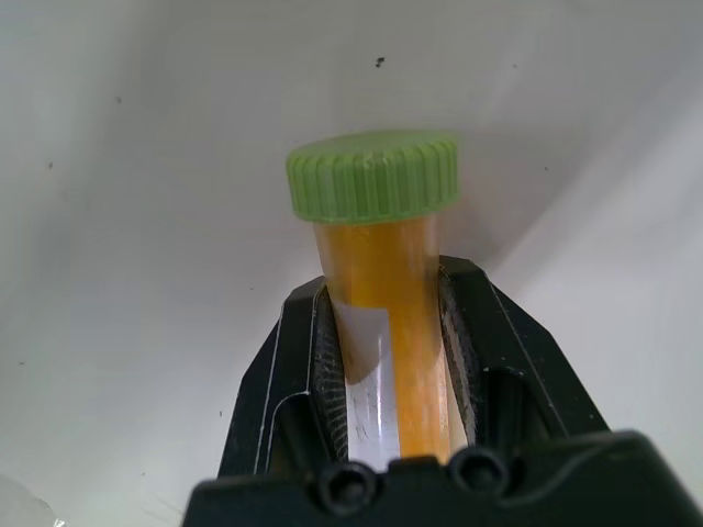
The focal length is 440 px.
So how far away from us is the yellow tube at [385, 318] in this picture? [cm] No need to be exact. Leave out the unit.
9
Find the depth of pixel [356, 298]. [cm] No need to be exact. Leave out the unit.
9
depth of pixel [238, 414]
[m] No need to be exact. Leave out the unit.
0.07
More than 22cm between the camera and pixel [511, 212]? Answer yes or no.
no
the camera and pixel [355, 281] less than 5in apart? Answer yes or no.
yes
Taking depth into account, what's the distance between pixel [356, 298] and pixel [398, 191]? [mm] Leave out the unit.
23
